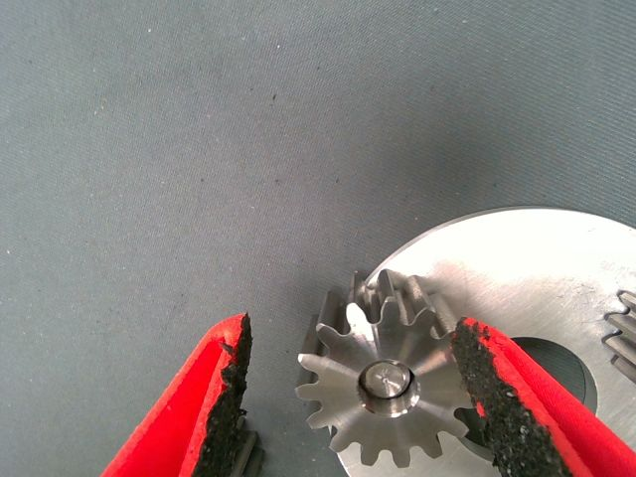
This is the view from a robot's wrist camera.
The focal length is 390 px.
The spot at pixel (412, 171) lies at a distance from the larger gear at (383, 393) of about 6.1 cm.
The real-world distance between the spot at pixel (352, 85) and the spot at pixel (410, 252) is approximately 5.0 cm.
The spot at pixel (367, 65) lies at roughly 10.1 cm from the camera.
The image puts the spot at pixel (410, 252) at a depth of 11.7 cm.
The distance of the spot at pixel (367, 65) from the spot at pixel (245, 184) is about 4.9 cm.
The range from the camera to the larger gear at (383, 393) is 10.1 cm.
Measured from the camera, the spot at pixel (583, 145) is 10.2 cm away.
